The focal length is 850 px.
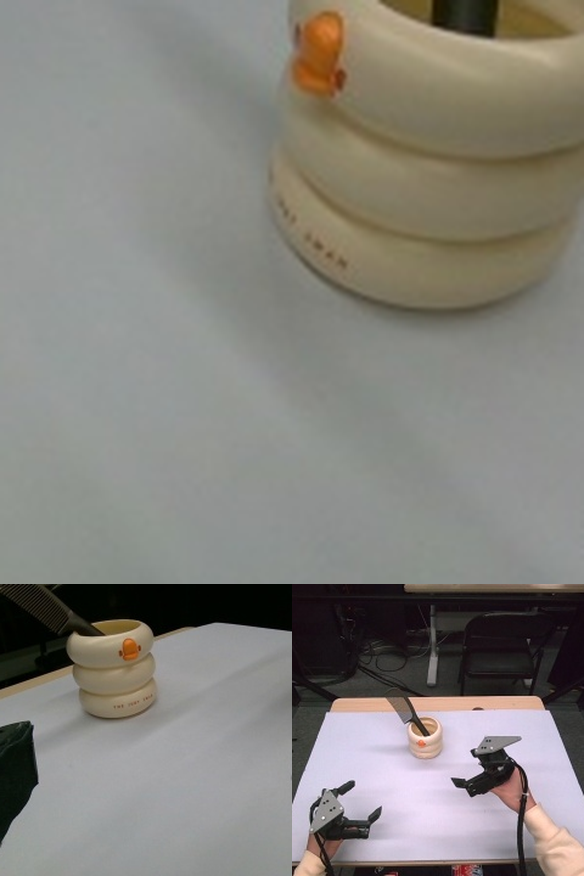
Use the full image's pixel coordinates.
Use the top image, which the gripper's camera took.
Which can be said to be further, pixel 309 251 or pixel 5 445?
pixel 309 251

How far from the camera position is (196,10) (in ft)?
1.318

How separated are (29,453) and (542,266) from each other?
0.560ft

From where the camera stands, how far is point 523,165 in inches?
9.67

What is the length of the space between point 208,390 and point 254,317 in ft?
0.111

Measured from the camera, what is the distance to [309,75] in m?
0.241

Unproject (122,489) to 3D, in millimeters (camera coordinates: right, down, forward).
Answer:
(-49, 57, 239)

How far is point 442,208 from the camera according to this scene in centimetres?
25.1

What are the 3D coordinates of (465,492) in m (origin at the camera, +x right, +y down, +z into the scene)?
(0.048, 0.057, 0.253)

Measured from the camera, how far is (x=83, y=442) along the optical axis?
0.248m

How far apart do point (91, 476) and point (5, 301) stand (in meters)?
0.075

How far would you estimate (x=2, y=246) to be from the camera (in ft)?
0.966

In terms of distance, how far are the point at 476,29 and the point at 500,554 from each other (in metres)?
0.152

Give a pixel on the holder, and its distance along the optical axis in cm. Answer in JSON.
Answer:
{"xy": [461, 99], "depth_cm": 22.4}

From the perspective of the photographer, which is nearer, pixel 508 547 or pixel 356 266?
pixel 508 547

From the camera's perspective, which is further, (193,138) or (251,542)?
(193,138)

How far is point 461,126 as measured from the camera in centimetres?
22.8

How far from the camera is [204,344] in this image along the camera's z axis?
10.88 inches
